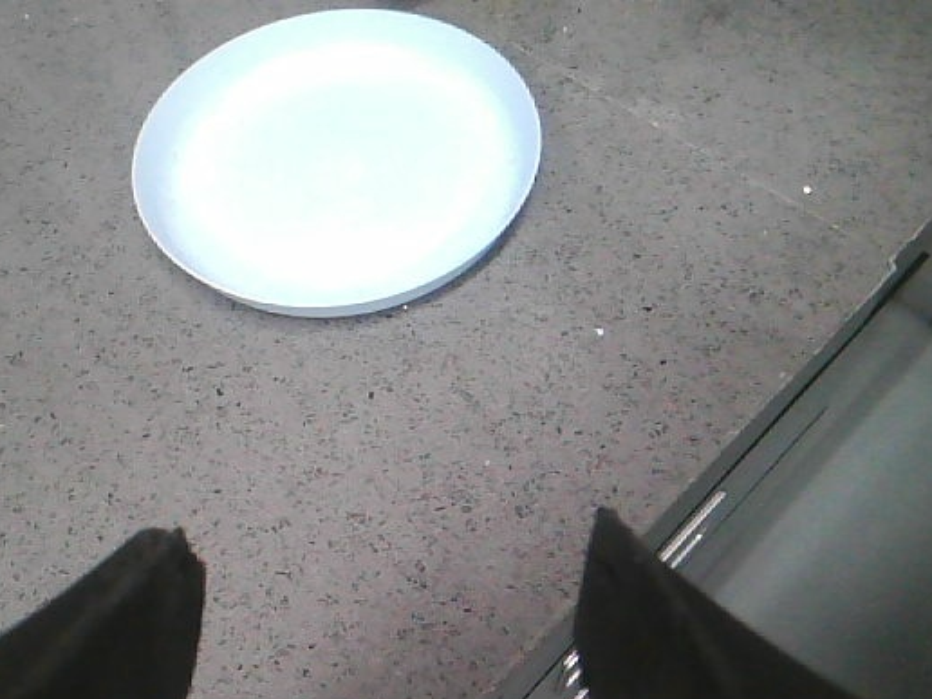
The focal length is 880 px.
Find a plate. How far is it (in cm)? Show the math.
Position in the image: (345, 154)
Edge pixels: (134, 162), (537, 162)
Size in the image = 537 − 134 = 403 px
Real size ≈ 18.1 cm
Distance = focal length × real size / size in the image = 880 × 18.1 / 403 = 39.5 cm
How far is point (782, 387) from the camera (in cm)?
33.7
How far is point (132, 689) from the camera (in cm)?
9.7
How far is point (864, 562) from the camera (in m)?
0.977
